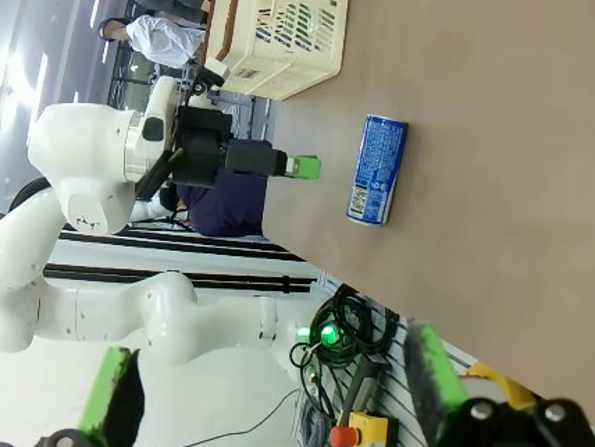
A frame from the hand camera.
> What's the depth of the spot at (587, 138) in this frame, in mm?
approximately 333mm
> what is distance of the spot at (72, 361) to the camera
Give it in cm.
approximately 145.4cm
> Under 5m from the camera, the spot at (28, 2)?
yes
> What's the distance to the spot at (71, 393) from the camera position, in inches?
approximately 55.2in
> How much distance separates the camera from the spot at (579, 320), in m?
approximately 0.324m
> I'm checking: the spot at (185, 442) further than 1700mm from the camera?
no
